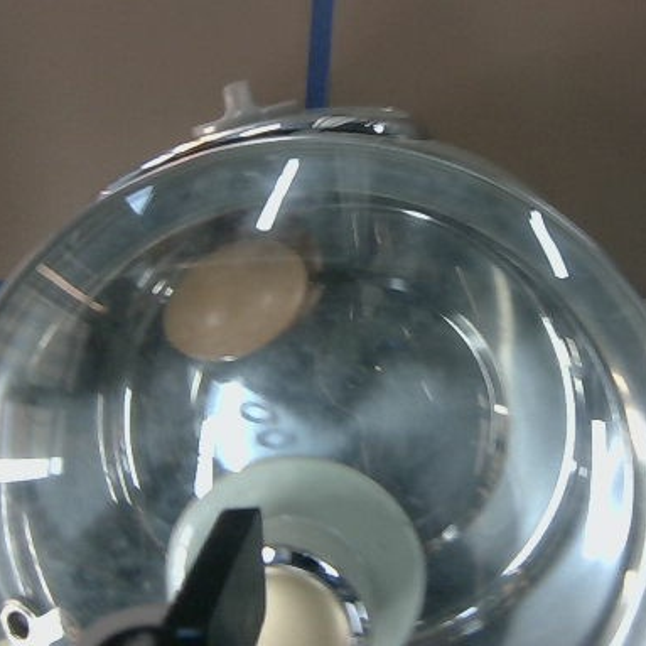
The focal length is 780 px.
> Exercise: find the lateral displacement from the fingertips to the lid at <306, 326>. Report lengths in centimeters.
5.6 cm to the left
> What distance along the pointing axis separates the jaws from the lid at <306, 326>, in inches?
5.7 in
